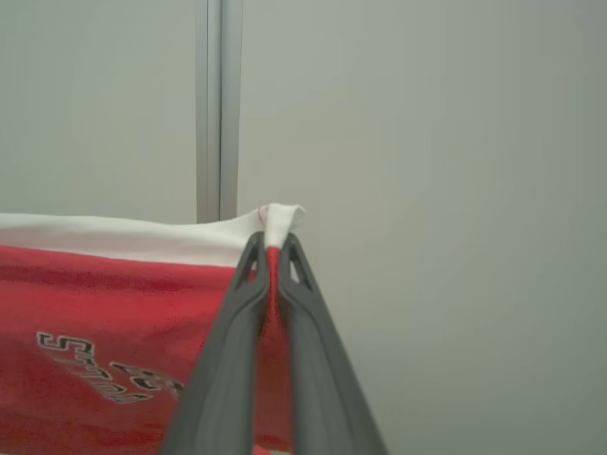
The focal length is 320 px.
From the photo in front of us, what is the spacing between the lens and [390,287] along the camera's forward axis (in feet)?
1.62

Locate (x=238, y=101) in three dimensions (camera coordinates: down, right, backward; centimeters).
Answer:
(-18.7, -9.7, -45.9)

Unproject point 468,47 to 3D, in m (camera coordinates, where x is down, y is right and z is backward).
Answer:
(-0.232, 0.211, -0.415)

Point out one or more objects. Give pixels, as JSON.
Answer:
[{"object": "garment", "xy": [56, 299]}]

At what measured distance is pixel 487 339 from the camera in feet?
1.62

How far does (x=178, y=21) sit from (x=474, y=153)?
18.27 inches

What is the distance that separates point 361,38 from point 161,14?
0.975 feet

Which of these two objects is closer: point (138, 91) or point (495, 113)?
point (495, 113)

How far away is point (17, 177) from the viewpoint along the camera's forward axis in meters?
0.53

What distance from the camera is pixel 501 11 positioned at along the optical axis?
0.40 meters

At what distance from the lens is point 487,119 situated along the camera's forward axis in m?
0.43

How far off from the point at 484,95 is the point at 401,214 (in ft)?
0.61

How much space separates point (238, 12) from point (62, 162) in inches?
15.34

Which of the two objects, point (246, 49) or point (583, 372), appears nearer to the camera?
point (246, 49)

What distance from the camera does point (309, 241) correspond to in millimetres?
491

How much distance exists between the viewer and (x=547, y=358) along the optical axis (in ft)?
1.60

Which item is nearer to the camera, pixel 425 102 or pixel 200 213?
pixel 425 102

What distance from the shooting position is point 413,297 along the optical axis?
0.49m
